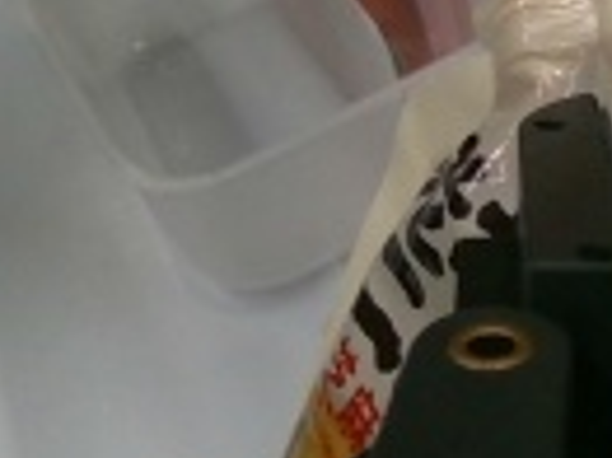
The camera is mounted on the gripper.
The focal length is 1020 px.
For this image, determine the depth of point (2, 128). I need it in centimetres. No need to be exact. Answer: It's about 34 centimetres away.
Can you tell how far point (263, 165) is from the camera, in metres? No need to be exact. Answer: Estimated at 0.22 metres.
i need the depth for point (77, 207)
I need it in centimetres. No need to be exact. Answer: I'd say 30 centimetres.
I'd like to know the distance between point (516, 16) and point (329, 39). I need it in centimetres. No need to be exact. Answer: roughly 15 centimetres
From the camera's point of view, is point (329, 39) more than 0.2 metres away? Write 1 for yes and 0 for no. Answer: 1
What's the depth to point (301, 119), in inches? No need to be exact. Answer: It's about 12 inches away.
